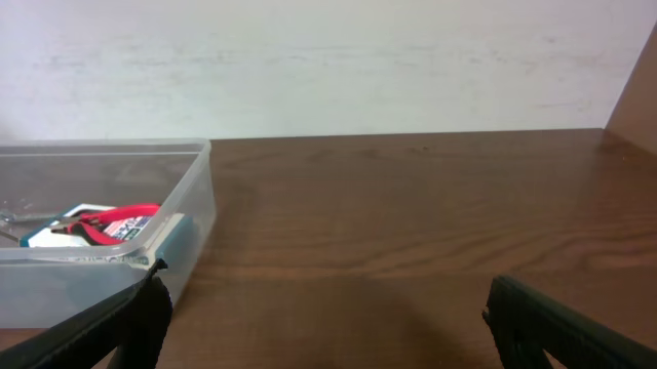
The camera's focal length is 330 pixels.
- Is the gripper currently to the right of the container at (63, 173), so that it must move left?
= yes
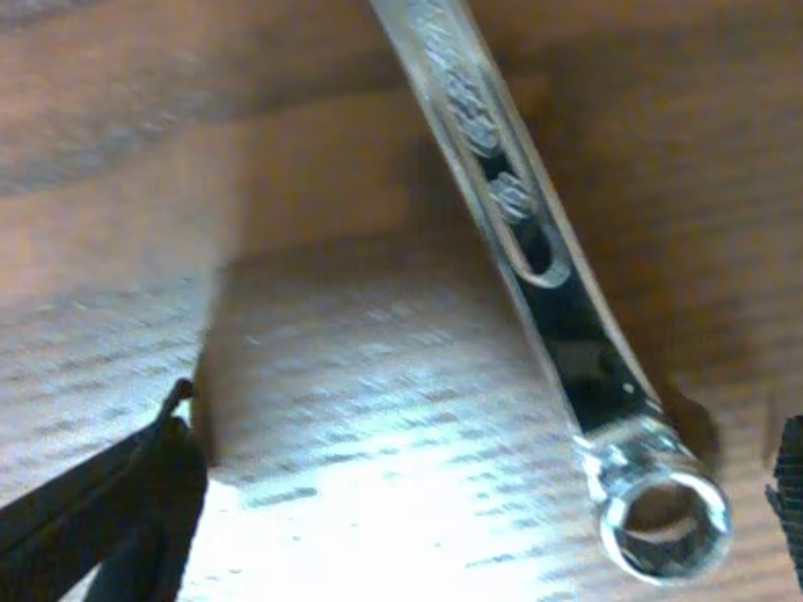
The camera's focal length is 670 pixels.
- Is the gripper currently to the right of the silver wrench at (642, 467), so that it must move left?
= no
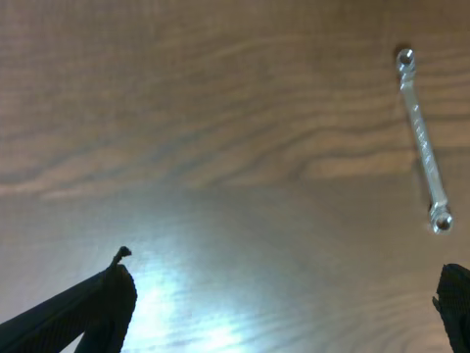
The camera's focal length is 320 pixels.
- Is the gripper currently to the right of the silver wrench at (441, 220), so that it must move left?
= no
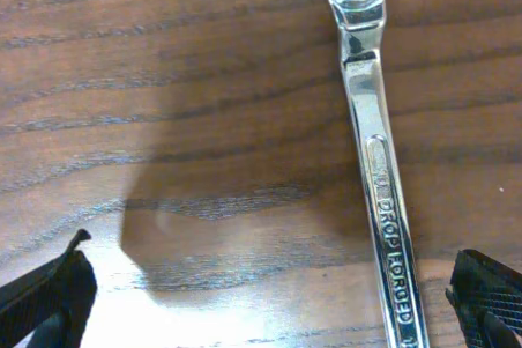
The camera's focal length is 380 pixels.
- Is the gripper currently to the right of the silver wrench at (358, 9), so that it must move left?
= no
